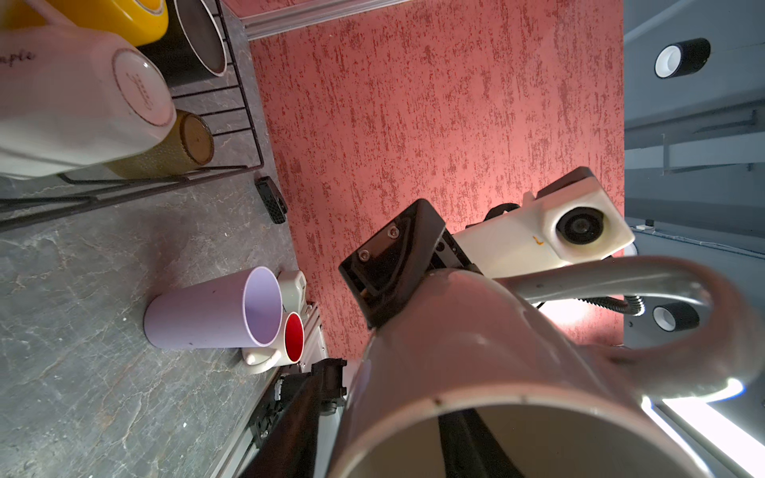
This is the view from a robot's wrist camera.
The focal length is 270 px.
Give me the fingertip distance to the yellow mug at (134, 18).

From the fingertips, the distance to the yellow mug at (134, 18) comes to 30.7 cm.

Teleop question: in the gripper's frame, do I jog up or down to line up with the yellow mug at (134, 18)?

For pointing at the yellow mug at (134, 18), the required vertical shift in gripper coordinates is up.

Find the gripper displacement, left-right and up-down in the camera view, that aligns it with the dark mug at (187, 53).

The end effector points straight at the dark mug at (187, 53) after shifting 18.8 cm left and 12.1 cm up.

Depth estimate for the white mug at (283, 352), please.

Seen from the camera, the white mug at (283, 352) lies at a depth of 44.9 cm.

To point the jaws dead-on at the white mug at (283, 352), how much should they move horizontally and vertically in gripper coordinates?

The in-plane displacement from the gripper axis to the white mug at (283, 352) amounts to 15.7 cm left and 27.4 cm down.

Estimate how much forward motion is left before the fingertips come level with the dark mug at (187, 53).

For the fingertips to be even with the dark mug at (187, 53), the arm must advance 25.8 cm.

